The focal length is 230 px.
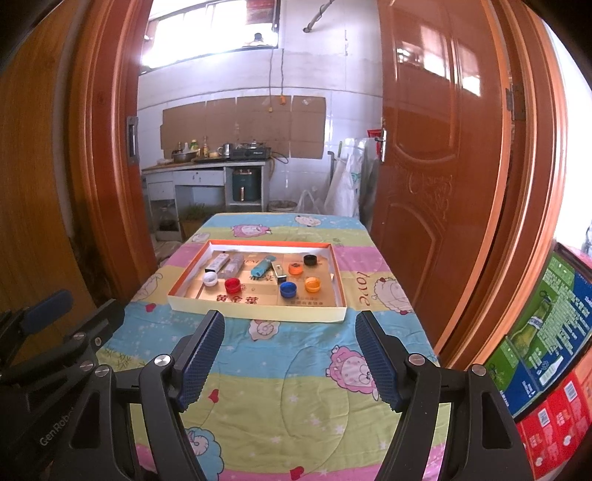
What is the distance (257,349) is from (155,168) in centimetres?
205.7

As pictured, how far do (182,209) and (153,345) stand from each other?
1.988 metres

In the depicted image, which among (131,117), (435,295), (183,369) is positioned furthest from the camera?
(435,295)

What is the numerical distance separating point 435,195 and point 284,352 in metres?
0.685

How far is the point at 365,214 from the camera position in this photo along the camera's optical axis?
5.758ft

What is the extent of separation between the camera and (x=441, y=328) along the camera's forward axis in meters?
0.590

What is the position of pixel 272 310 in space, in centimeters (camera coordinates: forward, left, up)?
(33.8, 3.0, -8.6)

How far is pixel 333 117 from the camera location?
6.389ft

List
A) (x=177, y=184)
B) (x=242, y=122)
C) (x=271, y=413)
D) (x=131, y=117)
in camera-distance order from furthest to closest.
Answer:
(x=242, y=122)
(x=177, y=184)
(x=131, y=117)
(x=271, y=413)

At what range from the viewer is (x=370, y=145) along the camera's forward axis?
1994 mm

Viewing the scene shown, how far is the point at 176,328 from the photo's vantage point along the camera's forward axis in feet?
1.047

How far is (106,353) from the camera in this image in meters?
0.241

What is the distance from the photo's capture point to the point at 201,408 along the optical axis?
208 millimetres

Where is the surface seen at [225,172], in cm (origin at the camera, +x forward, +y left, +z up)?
(174.3, 54.2, 66.0)

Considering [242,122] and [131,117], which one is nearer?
[131,117]

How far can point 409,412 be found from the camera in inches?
1.93

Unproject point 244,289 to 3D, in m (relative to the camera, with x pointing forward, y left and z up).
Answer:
(0.414, 0.089, -0.066)

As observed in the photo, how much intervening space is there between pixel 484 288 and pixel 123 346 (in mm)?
808

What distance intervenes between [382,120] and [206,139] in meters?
1.799

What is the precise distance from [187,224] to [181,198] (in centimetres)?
26.1

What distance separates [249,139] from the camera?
2067 millimetres

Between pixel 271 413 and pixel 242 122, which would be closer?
pixel 271 413

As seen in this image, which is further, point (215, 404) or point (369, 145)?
point (369, 145)
